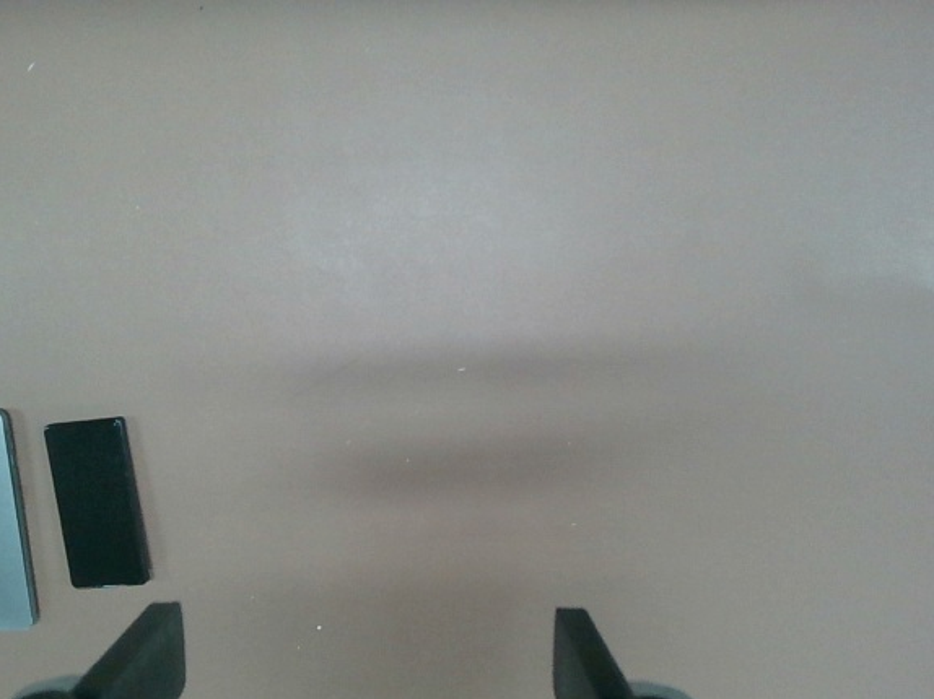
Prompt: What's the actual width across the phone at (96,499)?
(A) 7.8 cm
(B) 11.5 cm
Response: (A) 7.8 cm

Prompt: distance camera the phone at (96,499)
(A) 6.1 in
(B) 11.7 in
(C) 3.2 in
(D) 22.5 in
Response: (D) 22.5 in

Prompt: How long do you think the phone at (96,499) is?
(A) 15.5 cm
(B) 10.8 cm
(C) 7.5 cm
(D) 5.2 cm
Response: (A) 15.5 cm

